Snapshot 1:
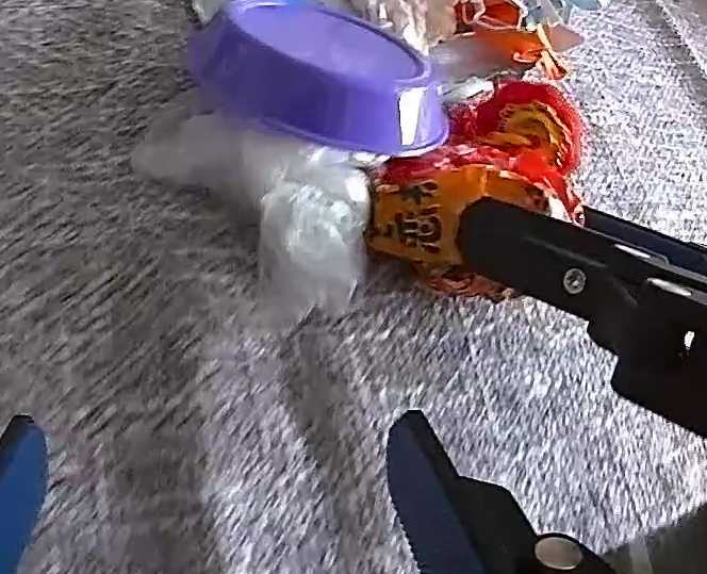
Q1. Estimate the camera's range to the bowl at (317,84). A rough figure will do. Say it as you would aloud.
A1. One hundred forty-eight millimetres.

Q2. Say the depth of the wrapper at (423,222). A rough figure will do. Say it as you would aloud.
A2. One hundred sixty-three millimetres.

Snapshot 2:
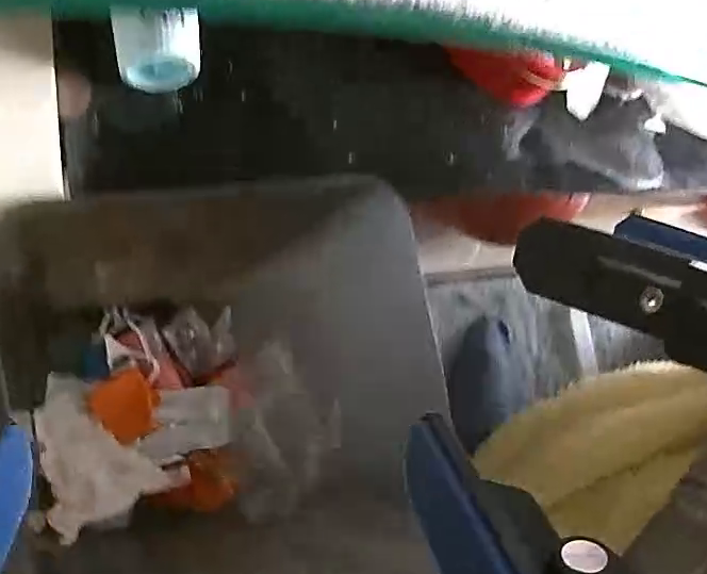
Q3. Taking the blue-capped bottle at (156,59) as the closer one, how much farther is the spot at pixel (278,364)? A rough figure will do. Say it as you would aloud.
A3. One hundred ninety-one millimetres.

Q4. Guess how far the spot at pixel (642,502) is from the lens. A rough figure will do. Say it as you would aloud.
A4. Three hundred sixty-eight millimetres.

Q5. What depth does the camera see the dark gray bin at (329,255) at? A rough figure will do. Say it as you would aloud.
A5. Two hundred ninety-three millimetres.

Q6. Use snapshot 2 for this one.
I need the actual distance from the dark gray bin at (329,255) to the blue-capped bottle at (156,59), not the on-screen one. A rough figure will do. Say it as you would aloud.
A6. One hundred seventeen millimetres.

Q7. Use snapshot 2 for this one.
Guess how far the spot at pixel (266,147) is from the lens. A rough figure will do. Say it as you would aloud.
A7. Three hundred seventeen millimetres.

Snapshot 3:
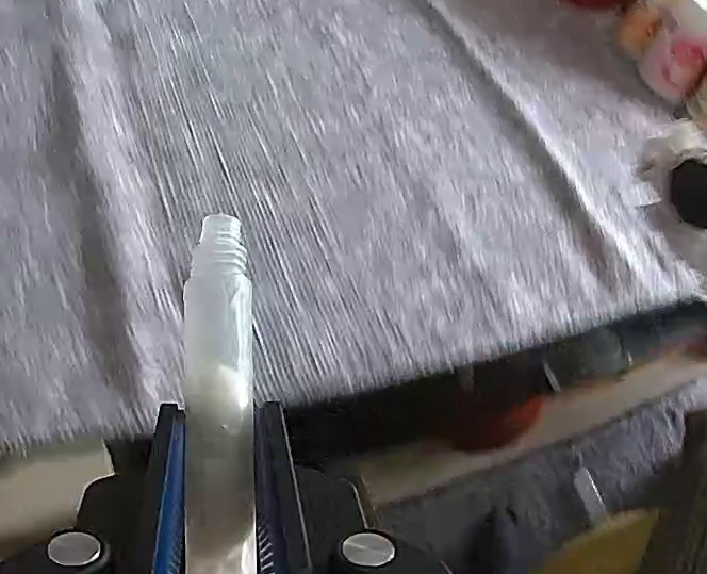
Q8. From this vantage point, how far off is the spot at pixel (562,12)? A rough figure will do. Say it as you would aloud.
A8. Six hundred twenty-five millimetres.

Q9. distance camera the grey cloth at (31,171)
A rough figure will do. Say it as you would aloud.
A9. Three hundred sixteen millimetres.

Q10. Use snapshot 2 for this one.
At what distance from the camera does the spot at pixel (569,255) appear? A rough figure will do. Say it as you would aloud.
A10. One hundred forty-four millimetres.

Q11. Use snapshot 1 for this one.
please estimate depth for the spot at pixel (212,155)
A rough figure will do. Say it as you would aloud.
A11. One hundred sixty-two millimetres.

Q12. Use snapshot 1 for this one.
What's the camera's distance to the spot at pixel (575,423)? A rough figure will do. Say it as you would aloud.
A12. One hundred eighty-six millimetres.

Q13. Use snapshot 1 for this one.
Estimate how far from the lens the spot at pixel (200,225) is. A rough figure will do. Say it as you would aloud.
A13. One hundred sixty-six millimetres.

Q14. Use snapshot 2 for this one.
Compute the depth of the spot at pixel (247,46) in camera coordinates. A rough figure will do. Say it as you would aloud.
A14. Three hundred twenty-six millimetres.

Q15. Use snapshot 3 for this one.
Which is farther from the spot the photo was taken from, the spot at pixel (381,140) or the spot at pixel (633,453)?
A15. The spot at pixel (633,453).

